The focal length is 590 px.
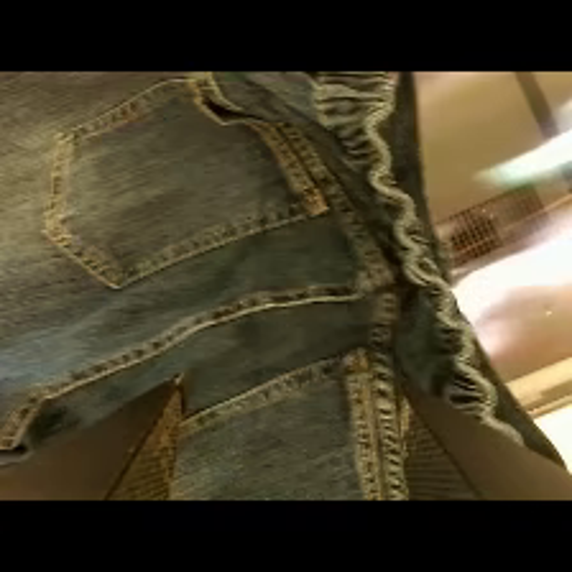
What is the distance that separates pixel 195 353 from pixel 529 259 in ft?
0.748

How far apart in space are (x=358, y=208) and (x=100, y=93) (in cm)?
18.2

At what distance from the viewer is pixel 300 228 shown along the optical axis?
14.01 inches

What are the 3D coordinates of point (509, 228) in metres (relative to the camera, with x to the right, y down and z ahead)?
(0.172, -0.059, 0.388)

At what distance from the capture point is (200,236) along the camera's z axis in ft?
1.204

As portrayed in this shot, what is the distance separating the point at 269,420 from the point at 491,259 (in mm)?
183

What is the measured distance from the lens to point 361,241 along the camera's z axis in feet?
1.123

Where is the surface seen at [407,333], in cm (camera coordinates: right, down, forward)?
(9.0, 0.9, 33.2)

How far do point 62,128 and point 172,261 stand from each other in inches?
4.63

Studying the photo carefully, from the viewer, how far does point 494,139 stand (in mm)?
388

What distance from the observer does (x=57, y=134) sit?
0.387 meters

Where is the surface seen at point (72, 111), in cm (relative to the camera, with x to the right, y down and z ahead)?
(-11.5, -13.5, 38.3)

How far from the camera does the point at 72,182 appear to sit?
38.4 cm

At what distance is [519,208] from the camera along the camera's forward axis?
1.270 ft

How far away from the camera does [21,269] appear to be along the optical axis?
38.7cm

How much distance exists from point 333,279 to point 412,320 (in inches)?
2.07

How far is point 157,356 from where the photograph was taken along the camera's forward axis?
1.183ft

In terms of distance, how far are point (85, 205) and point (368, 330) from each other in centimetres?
19.8
